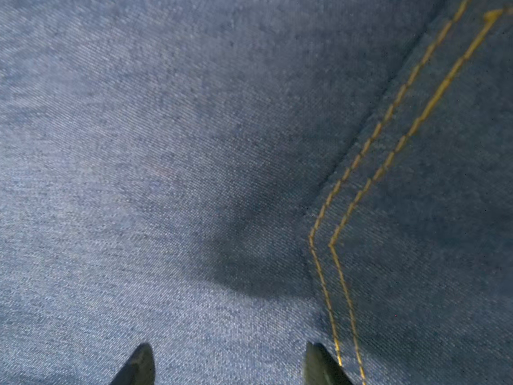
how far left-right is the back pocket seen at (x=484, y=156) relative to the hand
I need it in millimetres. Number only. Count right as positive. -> +62
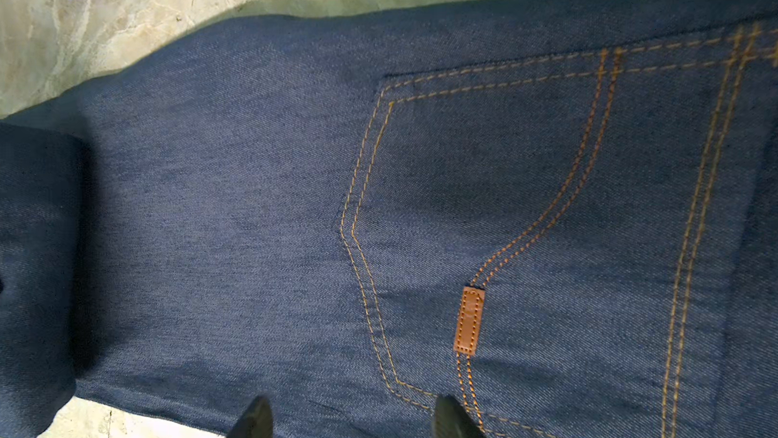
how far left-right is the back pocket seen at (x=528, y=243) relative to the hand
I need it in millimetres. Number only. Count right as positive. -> +79
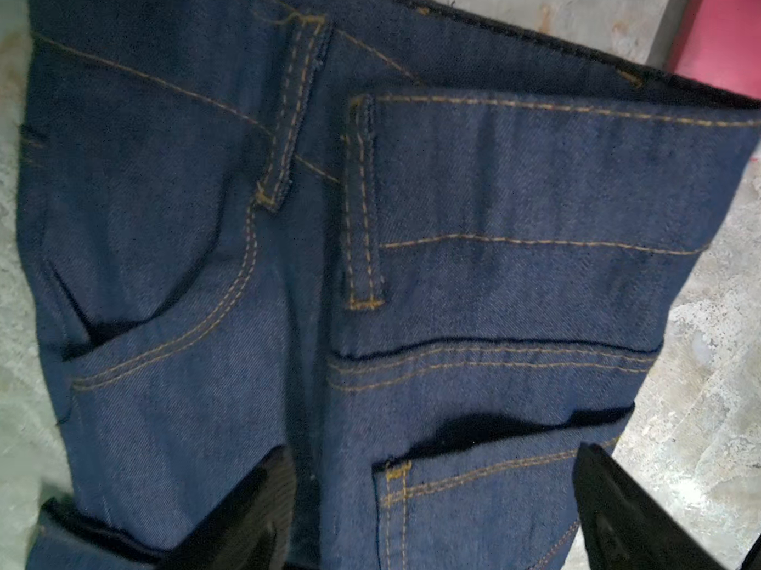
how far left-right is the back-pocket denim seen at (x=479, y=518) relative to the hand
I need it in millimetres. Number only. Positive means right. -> +21
